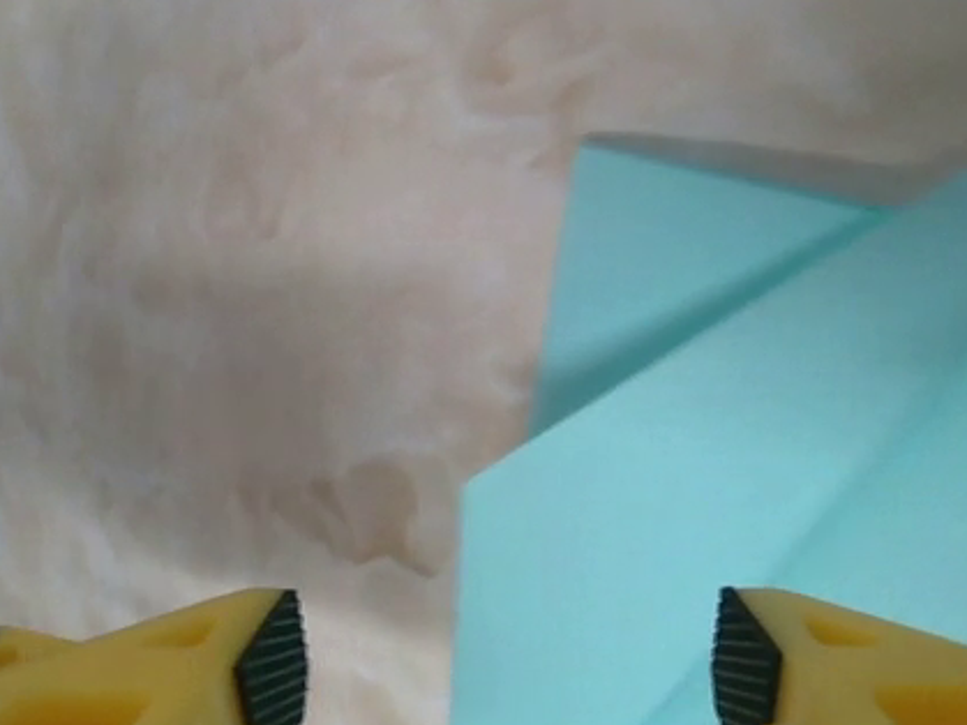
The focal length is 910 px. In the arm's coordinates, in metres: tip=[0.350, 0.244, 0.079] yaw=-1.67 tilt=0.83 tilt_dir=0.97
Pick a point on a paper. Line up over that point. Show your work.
Paper: pixel (702, 474)
Spot straight below the gripper: (798, 489)
Offset right in the picture ≈ -0.015 m
Offset up in the picture ≈ 0.000 m
Picture right, in the arm's axes = (cos(yaw), sin(yaw)) = (cos(-1.67), sin(-1.67)) = (-0.099, -0.995)
Picture up, in the arm's axes = (-sin(yaw), cos(yaw)) = (0.995, -0.099)
Move = offset right * picture right + offset up * picture up = -0.015 * (-0.099, -0.995) + 0.000 * (0.995, -0.099) = (0.001, 0.015) m
Goal = tip + move = (0.350, 0.244) + (0.001, 0.015) = (0.351, 0.259) m
Distance to move = sqrt(0.001^2 + 0.015^2) = 0.015 m
Lined up before moving (within 0.02 m)? 0.015 < 0.02, so yes
